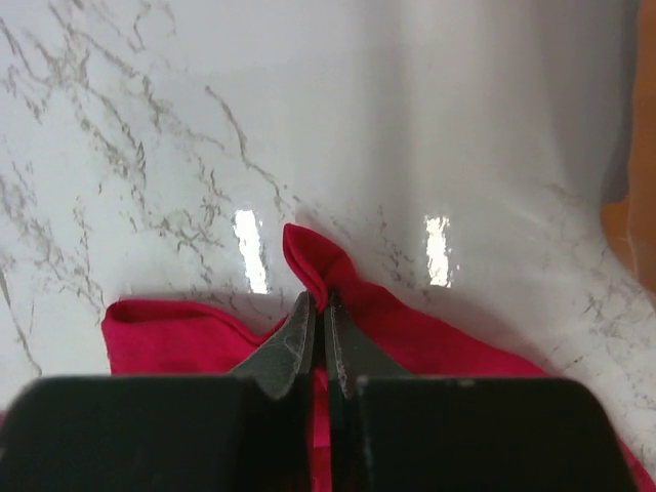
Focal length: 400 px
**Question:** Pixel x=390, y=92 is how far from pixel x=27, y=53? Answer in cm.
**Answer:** Approximately 12.9cm.

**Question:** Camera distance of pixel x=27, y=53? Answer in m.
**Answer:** Somewhere near 0.141m.

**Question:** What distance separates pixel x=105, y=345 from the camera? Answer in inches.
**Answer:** Approximately 6.8in.

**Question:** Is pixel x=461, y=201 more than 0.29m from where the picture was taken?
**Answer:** No.

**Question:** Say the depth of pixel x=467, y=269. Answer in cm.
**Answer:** Depth: 14.4cm.

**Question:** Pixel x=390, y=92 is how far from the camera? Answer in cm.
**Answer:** About 13.1cm from the camera.

